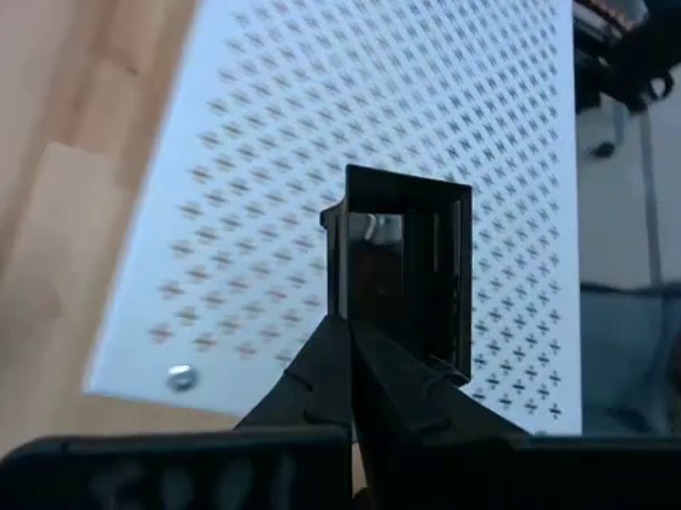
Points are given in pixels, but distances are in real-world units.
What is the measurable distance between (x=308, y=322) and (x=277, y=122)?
89 mm

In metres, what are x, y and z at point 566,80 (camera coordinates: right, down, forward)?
(0.145, -0.113, 0.305)

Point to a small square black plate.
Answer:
[400,276]

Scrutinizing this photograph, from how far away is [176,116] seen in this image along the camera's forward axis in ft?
0.595

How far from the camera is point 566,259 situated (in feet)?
0.865

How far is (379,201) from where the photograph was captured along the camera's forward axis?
0.451 ft

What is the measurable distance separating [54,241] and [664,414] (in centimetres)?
84.8

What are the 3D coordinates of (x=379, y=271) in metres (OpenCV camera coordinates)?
(0.012, 0.005, 0.141)

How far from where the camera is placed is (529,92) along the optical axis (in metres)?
0.286

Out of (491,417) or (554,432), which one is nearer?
(491,417)

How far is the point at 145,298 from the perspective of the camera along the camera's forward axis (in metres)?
0.160

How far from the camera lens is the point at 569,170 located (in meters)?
0.284

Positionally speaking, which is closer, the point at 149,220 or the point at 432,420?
the point at 432,420

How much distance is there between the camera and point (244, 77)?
200 millimetres

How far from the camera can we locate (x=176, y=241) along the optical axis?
0.170 metres

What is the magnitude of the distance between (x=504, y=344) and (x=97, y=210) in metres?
0.266

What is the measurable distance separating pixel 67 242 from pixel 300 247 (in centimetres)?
18.7

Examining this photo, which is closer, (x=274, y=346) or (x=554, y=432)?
(x=274, y=346)
